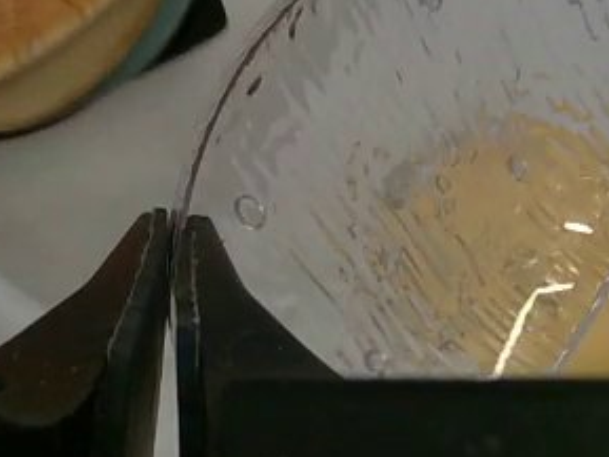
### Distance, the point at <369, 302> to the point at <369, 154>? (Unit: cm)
3.4cm.

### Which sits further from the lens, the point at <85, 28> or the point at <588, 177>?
The point at <85, 28>.

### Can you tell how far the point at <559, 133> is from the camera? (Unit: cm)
22.4cm.

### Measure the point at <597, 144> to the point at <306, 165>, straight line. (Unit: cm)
8.9cm.

